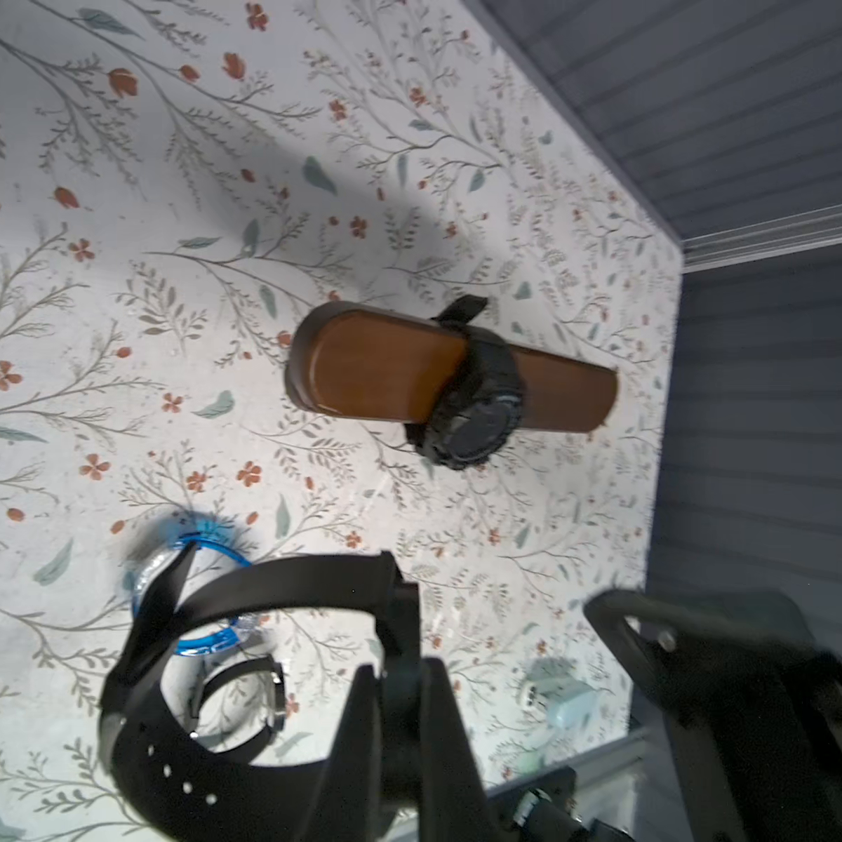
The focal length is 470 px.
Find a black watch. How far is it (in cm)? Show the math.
Location: (478, 410)
Endpoints: (451, 467), (488, 331)
Size in pixels = √((488 - 451)² + (467 - 331)²) = 141 px
True size ≈ 6.6 cm
Distance from the camera = focal length · true size / size in pixels = 470 · 6.6 / 141 = 22.0 cm
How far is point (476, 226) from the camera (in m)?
0.456
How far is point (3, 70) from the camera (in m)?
0.239
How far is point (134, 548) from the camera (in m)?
0.284
